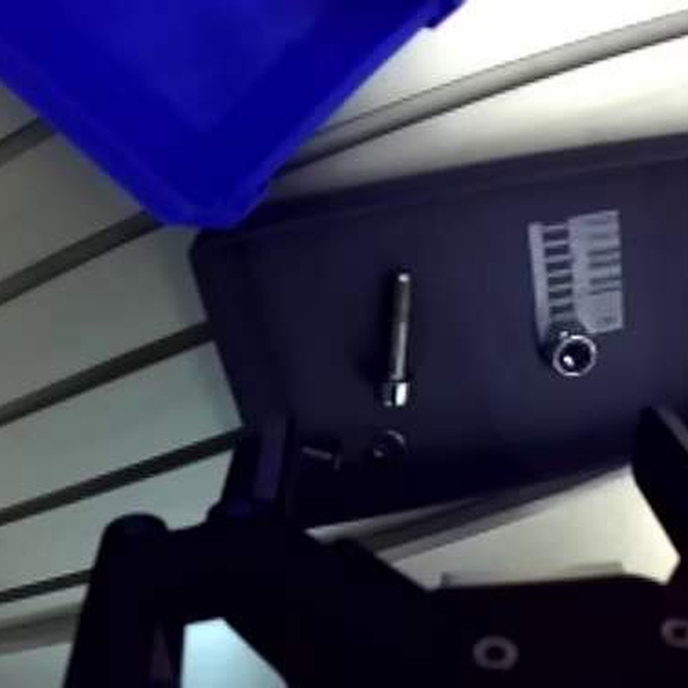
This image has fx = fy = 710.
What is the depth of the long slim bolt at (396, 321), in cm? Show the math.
Real size ~ 5.1 cm
Edges: (395, 407), (398, 273)
Size in the image = sqrt((398 - 395)**2 + (407 - 273)**2) = 134 px
Distance = focal length * real size / size in the image = 710 * 5.1 / 134 = 27.0 cm
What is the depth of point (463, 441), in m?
0.29
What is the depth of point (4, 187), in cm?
24.2
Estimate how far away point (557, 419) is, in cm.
28.6
